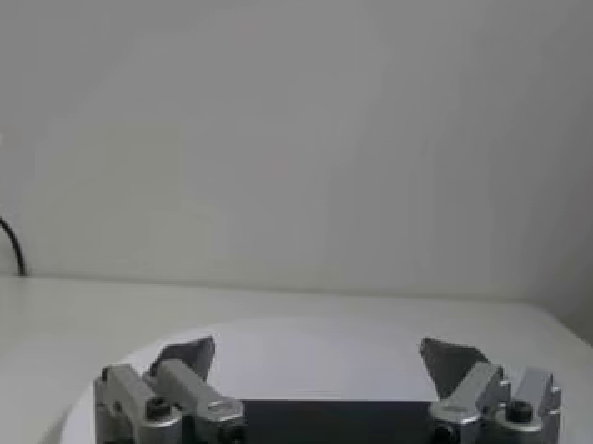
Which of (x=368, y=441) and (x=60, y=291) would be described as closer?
(x=368, y=441)

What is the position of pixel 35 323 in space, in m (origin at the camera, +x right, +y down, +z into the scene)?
(-0.247, 0.096, 0.520)

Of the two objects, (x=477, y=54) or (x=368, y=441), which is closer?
(x=368, y=441)

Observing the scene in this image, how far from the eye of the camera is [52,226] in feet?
2.17

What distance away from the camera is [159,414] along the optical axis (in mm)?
137

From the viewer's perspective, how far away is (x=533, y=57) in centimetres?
61.8

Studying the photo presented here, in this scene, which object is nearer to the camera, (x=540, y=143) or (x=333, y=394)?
(x=333, y=394)

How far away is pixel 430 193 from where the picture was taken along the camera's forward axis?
0.65 meters

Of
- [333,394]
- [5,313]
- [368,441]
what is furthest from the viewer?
[5,313]

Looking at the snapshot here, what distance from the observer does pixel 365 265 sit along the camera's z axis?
26.27 inches

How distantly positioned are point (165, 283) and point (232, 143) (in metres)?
0.19

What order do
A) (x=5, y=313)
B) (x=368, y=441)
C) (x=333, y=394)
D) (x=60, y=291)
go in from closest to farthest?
(x=368, y=441) < (x=333, y=394) < (x=5, y=313) < (x=60, y=291)

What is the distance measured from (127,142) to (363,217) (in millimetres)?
290

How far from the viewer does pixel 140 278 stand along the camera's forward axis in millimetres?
671

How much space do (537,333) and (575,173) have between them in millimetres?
199

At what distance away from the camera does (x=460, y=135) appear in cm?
63.6

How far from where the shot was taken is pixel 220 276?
0.67 m

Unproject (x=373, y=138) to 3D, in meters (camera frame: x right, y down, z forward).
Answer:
(0.089, -0.096, 0.637)

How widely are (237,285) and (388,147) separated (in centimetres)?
24.4

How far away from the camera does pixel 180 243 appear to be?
2.174ft

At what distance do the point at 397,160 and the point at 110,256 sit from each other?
361mm

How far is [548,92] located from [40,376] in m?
0.59

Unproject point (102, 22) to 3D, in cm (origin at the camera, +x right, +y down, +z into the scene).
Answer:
(-21.8, -22.4, 61.7)
